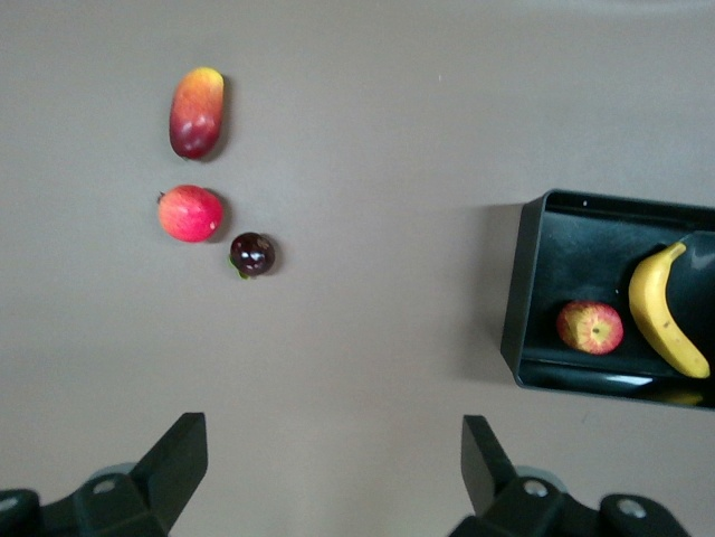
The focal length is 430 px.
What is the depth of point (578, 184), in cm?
59.4
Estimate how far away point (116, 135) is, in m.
0.615
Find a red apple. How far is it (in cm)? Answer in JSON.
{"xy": [190, 212], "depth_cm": 56.0}
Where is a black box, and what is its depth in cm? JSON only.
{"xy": [582, 243], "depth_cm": 60.2}
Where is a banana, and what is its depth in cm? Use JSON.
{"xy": [654, 319], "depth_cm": 56.3}
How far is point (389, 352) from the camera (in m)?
0.633
